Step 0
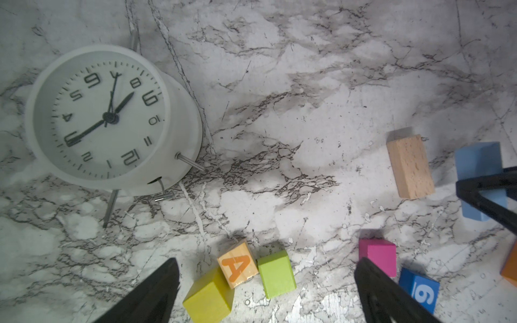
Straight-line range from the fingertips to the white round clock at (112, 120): 150 mm.
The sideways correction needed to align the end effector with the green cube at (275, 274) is 10 mm right.
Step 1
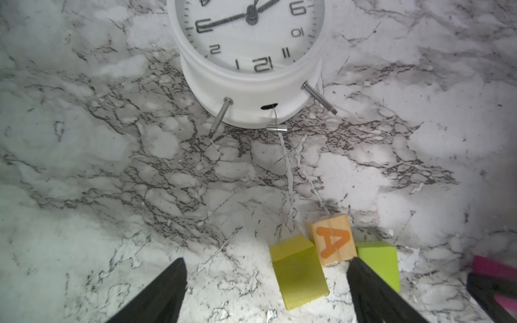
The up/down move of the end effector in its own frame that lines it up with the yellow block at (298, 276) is 23 mm down.
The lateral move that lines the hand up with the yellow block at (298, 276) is 22 mm right.
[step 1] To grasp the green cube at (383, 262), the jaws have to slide right.
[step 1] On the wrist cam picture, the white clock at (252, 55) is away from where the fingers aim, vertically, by 95 mm up.
